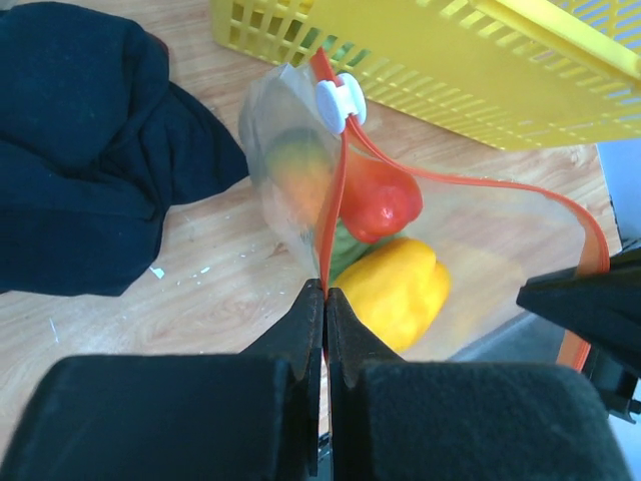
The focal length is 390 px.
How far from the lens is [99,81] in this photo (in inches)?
10.34

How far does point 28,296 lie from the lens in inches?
12.52

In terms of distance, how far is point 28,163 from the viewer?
221 mm

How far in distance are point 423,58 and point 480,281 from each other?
11.84 inches

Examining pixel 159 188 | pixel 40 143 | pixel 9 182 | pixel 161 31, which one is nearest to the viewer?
pixel 9 182

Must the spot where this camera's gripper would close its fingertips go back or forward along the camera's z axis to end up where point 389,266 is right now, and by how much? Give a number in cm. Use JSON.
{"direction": "forward", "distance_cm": 12.1}

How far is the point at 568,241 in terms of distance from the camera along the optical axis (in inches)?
21.78

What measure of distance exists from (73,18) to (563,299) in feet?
1.12

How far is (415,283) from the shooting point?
268 mm

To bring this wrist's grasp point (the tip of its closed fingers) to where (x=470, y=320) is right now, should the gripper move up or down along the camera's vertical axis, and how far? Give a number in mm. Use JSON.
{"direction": "down", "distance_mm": 77}

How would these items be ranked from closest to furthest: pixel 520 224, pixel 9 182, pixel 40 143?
pixel 9 182
pixel 40 143
pixel 520 224

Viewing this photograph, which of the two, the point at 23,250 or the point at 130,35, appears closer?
the point at 23,250

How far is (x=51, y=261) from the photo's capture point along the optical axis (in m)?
0.26

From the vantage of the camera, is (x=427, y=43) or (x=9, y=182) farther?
(x=427, y=43)

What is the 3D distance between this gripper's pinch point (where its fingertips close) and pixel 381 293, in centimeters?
11.5

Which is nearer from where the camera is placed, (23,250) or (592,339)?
(592,339)

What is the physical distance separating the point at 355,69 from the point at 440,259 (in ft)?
0.79

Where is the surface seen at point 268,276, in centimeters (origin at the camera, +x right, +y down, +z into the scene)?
(-5.8, 3.2, 39.3)

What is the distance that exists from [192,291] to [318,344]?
0.30 m

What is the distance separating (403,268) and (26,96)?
0.26 m

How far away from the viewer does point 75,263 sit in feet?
0.89

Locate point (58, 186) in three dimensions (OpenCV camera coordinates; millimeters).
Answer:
(-160, -34, 231)

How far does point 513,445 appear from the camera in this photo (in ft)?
0.10

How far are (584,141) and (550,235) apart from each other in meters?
0.22

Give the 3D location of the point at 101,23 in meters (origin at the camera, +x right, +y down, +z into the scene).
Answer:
(-0.157, -0.154, 0.270)

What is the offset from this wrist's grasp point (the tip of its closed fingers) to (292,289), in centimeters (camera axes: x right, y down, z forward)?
(-3.4, 2.8, 25.3)

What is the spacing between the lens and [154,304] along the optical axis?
13.92 inches
